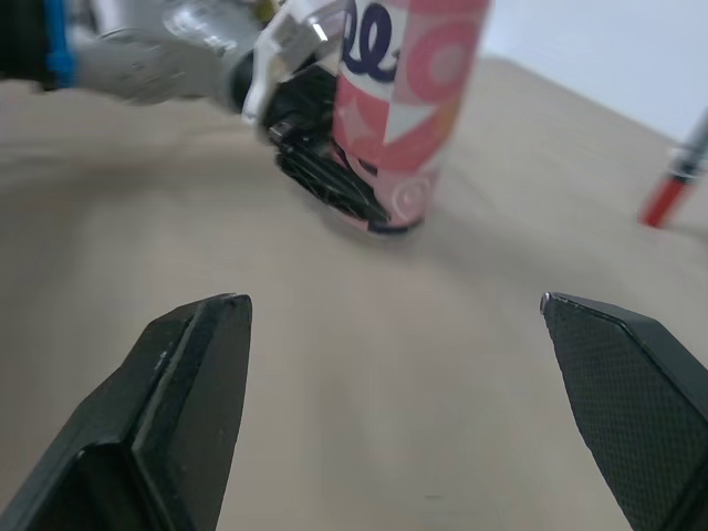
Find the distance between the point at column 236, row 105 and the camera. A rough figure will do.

The point at column 236, row 105 sits about 31 cm away.

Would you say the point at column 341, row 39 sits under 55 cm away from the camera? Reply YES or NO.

YES

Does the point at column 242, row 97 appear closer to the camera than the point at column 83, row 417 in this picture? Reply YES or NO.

NO

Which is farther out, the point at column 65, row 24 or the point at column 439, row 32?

The more distant is the point at column 65, row 24.

